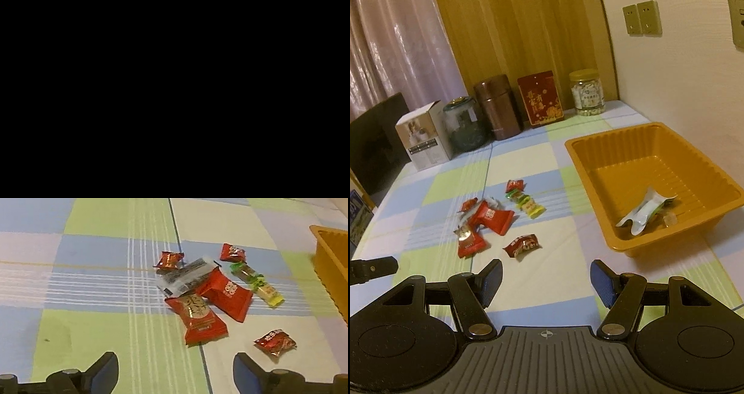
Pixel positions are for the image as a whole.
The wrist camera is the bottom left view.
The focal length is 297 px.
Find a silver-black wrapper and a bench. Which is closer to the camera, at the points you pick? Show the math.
Silver-black wrapper: pixel (186, 279), depth ~ 35.9 cm
Bench: pixel (105, 226), depth ~ 44.6 cm
Compare the depths: 35.9 < 44.6
Closer to the camera: silver-black wrapper
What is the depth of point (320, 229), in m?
0.428
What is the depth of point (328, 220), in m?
0.612
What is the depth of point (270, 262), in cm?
45.2
